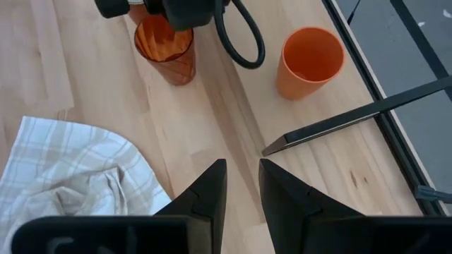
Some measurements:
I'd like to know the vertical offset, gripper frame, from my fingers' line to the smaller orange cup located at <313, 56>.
0.037 m up.
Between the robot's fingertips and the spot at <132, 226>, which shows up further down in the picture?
The spot at <132, 226>.
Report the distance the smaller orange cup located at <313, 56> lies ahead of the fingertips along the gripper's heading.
0.260 m.
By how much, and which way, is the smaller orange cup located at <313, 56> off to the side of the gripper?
0.120 m to the right.
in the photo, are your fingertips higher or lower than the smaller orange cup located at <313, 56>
Lower.
